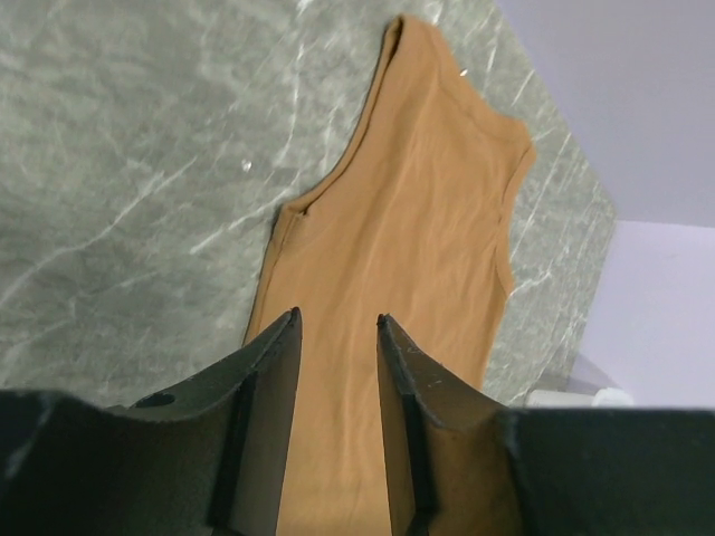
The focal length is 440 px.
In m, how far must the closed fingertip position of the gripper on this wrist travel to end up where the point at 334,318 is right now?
0.217

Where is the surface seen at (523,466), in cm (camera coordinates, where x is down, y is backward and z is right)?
(1.4, -3.1, 1.2)

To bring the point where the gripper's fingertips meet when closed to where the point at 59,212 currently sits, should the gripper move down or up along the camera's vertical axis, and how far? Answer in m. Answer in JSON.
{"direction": "up", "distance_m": 0.047}

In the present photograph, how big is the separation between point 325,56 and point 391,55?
0.070 meters

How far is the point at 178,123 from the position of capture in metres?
0.250

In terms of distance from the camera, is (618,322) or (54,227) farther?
(618,322)

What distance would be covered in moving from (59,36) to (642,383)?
931 mm

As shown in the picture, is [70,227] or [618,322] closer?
[70,227]

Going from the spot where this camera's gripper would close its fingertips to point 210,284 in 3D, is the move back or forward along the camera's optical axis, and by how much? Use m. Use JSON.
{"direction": "forward", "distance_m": 0.133}

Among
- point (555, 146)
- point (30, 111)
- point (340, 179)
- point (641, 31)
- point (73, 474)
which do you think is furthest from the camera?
point (555, 146)

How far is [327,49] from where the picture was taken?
311 millimetres

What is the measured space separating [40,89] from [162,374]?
16.7cm

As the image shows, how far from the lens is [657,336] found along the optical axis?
0.786m

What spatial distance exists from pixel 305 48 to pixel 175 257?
0.166 m

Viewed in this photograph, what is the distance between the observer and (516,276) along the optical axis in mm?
590

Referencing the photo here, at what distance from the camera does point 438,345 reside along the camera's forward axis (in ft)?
1.587

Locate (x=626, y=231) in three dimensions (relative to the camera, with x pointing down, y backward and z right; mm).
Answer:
(-79, -870, 543)

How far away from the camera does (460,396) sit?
7.9cm

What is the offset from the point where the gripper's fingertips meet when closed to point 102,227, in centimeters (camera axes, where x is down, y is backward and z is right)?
(-4.1, -8.3, -13.0)

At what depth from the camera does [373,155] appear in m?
0.359

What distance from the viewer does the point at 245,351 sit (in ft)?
0.347

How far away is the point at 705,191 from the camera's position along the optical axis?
66.2cm

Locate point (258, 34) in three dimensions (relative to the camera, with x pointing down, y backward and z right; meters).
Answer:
(-0.149, -0.273, -0.061)

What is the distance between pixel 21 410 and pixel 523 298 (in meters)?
0.641

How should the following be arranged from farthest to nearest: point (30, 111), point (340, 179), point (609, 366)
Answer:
point (609, 366)
point (340, 179)
point (30, 111)

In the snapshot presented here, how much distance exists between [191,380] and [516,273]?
0.558 m

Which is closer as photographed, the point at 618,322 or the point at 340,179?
the point at 340,179
